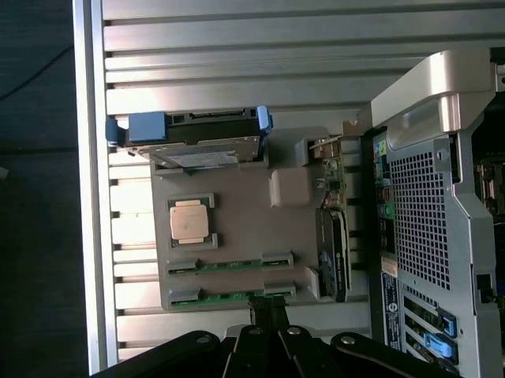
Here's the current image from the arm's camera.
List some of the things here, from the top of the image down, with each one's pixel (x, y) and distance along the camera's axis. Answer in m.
1. CPU processor: [190, 226]; 0.358 m
2. silver computer case: [444, 257]; 0.242 m
3. green RAM stick: [200, 267]; 0.358 m
4. green RAM stick: [204, 299]; 0.355 m

